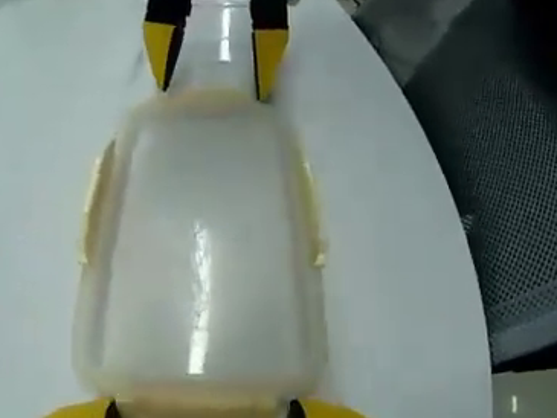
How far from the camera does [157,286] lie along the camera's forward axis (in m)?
0.135

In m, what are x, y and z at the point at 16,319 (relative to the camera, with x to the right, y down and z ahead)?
(-0.124, 0.050, 0.111)

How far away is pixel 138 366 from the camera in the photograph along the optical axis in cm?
11.3

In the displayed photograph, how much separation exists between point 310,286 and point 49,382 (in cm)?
12.9

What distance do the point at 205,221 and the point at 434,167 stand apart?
0.552 feet

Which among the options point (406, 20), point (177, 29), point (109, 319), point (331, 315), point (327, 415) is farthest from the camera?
point (406, 20)

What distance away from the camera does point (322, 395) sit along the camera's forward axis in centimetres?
12.1

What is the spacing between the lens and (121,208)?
0.509ft

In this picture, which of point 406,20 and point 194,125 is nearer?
point 194,125

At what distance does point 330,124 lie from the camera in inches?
8.71

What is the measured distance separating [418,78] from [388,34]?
95 millimetres

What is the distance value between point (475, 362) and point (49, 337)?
219 mm

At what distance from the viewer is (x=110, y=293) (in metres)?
0.129

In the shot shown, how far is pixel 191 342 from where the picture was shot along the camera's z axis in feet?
0.406

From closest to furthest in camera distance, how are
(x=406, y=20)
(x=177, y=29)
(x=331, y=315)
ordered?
(x=331, y=315)
(x=177, y=29)
(x=406, y=20)

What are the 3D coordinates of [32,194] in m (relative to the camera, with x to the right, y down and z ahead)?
(-0.143, -0.013, 0.151)

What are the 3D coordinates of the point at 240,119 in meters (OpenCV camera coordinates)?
(-0.024, -0.059, 0.208)

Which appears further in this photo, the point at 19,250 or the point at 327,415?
the point at 19,250

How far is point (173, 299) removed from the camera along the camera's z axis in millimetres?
133

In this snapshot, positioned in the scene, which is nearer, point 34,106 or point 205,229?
point 205,229

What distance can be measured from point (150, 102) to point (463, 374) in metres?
0.258

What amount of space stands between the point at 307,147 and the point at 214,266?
0.325ft

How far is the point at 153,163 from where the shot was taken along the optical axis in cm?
17.5
